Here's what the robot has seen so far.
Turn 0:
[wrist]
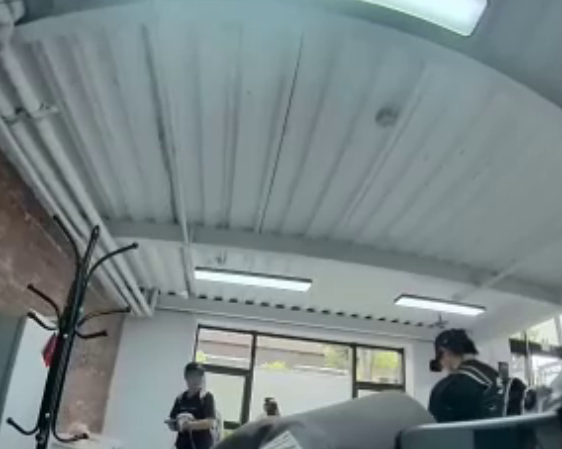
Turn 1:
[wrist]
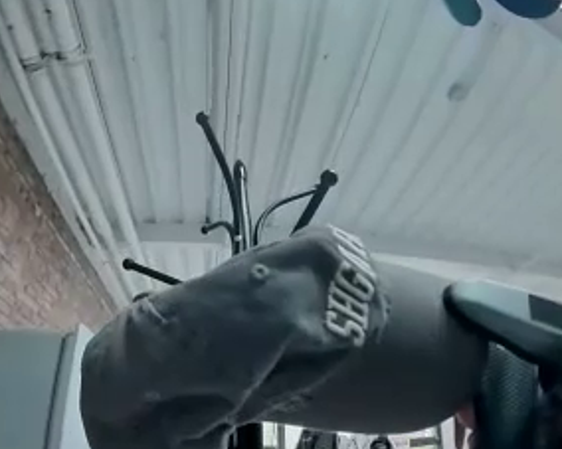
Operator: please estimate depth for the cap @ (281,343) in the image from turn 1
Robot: 0.4 ft
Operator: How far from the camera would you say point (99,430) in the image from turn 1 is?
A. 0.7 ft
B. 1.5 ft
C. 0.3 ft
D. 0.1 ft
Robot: C
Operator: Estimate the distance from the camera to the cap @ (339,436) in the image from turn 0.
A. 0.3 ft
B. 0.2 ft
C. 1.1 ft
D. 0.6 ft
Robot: D
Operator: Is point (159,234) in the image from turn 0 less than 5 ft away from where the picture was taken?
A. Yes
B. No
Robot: B
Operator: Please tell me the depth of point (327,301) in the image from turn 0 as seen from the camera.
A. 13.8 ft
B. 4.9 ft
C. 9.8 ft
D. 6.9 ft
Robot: A
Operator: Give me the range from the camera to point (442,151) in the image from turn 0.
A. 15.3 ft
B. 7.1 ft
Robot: B
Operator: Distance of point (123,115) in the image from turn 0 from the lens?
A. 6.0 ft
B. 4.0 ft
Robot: A
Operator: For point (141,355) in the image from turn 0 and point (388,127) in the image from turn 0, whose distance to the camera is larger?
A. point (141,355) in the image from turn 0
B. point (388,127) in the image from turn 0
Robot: A
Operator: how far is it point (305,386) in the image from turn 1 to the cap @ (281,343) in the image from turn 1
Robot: 0.1 ft
